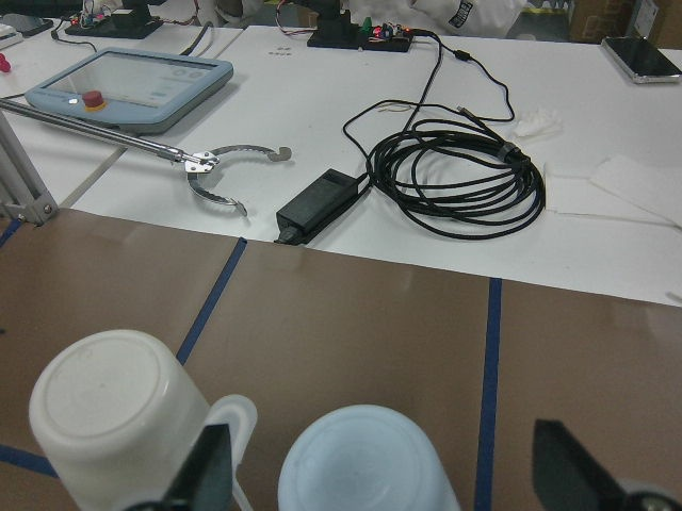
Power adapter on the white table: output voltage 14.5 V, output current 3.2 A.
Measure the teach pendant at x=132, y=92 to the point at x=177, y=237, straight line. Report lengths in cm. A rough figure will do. roughly 44 cm
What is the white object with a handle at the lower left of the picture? A mug lying tipped over
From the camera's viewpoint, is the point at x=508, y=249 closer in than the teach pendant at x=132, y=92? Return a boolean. true
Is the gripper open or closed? Open
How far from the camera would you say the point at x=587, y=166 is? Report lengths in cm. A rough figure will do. roughly 65 cm
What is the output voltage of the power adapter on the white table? The power adapter's output voltage is 14.5 V.
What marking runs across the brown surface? Strips of blue tape
